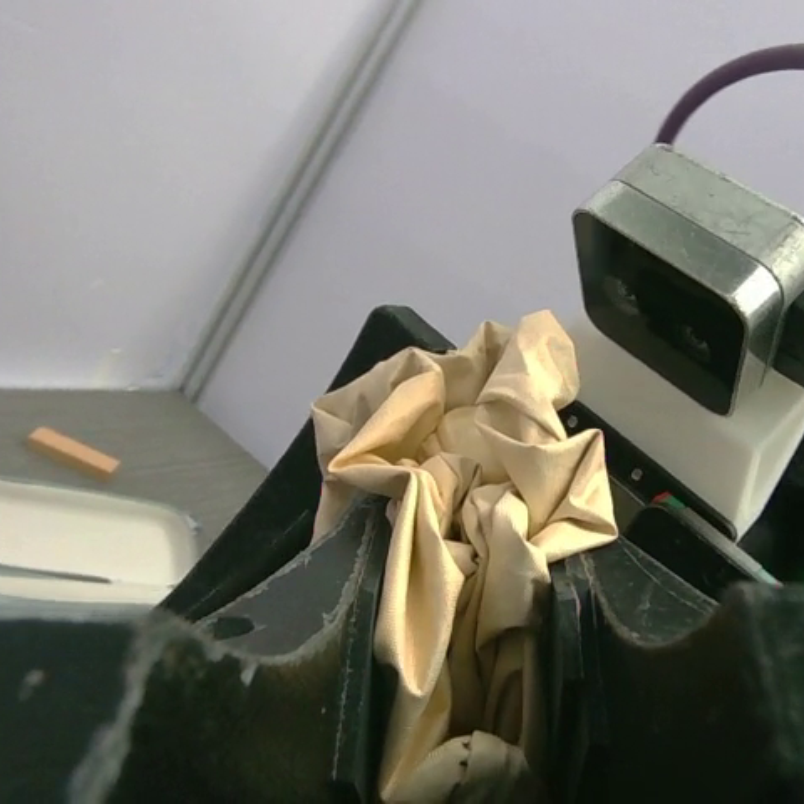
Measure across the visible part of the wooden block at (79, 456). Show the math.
Physical size ≈ 7.9 cm
Endpoints: (30, 434), (114, 472)
Apparent size = √((114 − 30)² + (472 − 434)²) = 92 px
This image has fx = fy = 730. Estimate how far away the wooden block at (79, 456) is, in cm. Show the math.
Distance = focal length × physical size / apparent size = 730 × 7.9 / 92 = 62.7 cm
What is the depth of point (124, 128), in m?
0.69
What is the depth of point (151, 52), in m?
0.66
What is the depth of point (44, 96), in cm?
60.7
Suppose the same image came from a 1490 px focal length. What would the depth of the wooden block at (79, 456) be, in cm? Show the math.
Distance = focal length × physical size / apparent size = 1490 × 7.9 / 92 = 127.9 cm
